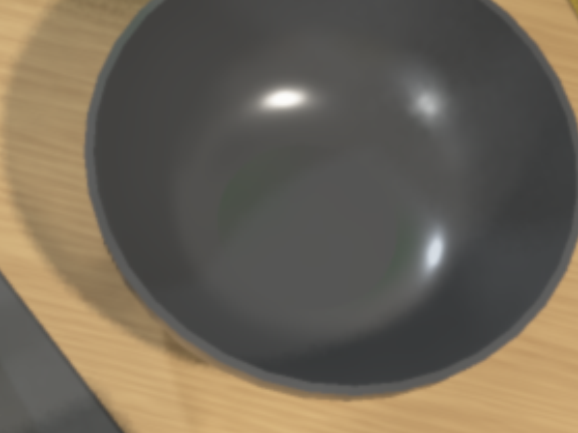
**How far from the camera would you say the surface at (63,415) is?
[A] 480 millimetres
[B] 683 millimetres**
A

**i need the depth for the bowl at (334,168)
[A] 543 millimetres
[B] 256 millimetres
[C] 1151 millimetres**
A

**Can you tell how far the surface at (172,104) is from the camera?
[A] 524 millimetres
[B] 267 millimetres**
A

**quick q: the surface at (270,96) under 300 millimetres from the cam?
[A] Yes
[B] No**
B

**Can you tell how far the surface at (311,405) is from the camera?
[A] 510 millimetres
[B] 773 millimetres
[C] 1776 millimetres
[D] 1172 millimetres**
A

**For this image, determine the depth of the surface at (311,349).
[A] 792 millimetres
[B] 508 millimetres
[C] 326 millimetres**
B

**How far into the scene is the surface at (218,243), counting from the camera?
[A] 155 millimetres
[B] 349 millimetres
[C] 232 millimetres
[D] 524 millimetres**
D

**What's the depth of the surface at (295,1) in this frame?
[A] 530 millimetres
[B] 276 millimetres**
A

